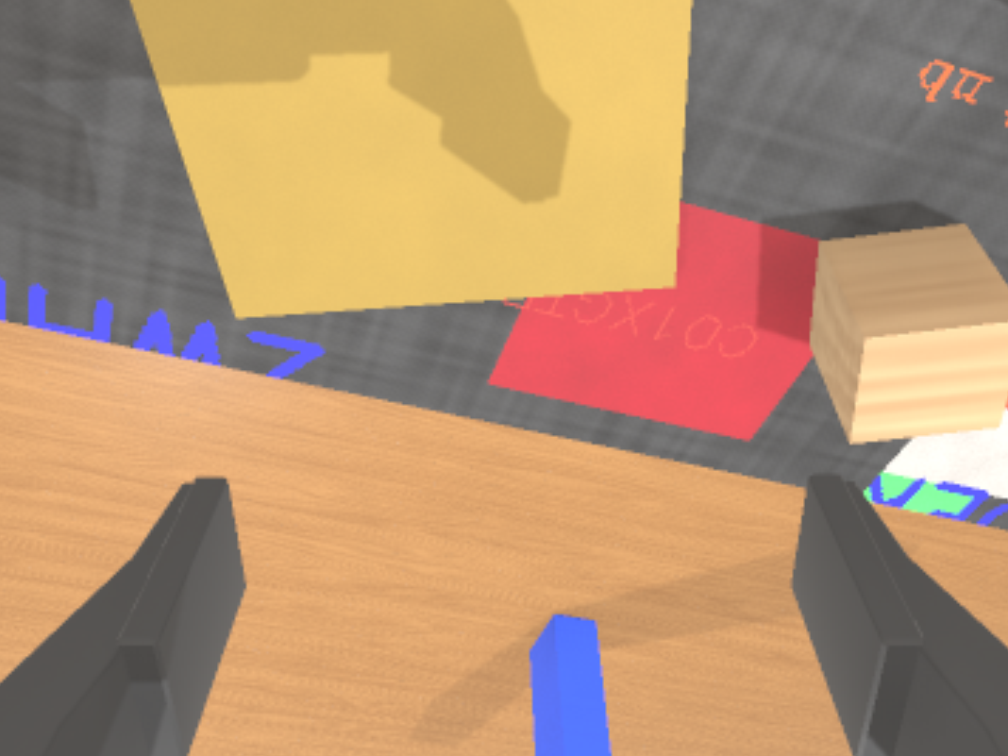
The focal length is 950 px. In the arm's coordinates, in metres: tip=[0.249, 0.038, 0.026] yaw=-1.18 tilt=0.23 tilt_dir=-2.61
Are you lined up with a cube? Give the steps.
Cube: pixel (915, 332)
Where the gripper would land: (502, 230)
Offset right in the image ≈ 0.081 m
Offset up in the image ≈ -0.006 m
Image right, in the arm's axes = (cos(yaw), sin(yaw)) = (cos(-1.18), sin(-1.18)) = (0.381, -0.925)
Image up, in the arm's axes = (-sin(yaw), cos(yaw)) = (0.925, 0.381)
Move = offset right * image right + offset up * image up = 0.081 * (0.381, -0.925) + (-0.006) * (0.925, 0.381) = (0.025, -0.077) m
New position = tip + move = (0.249, 0.038) + (0.025, -0.077) = (0.274, -0.039) m
Length of the move = sqrt(0.025^2 + (-0.077)^2) = 0.081 m
Lined up (within 0.02 m)? 0.081 >= 0.02, so no
